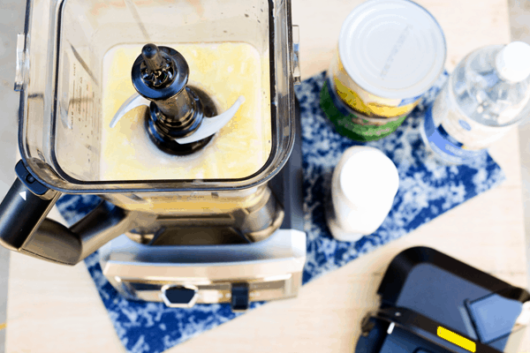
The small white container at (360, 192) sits 57 cm from the camera.
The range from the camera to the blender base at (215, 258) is 59 cm.
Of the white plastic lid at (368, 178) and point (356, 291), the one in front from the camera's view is the white plastic lid at (368, 178).
